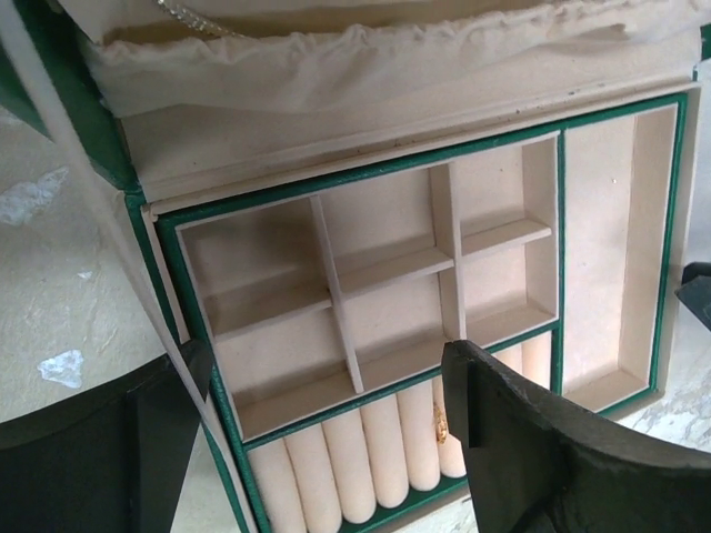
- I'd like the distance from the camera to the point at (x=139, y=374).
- Somewhere near 10.9 cm.
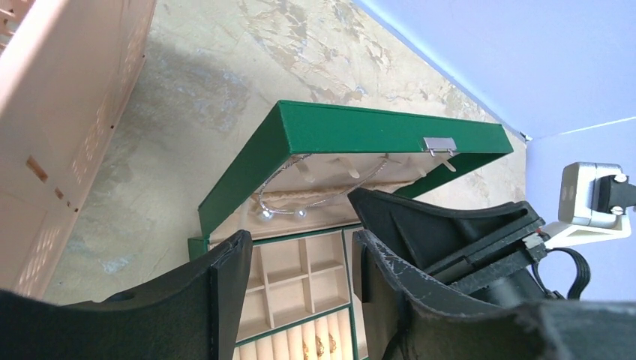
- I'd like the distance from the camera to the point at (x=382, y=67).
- Somewhere near 53.4 cm.
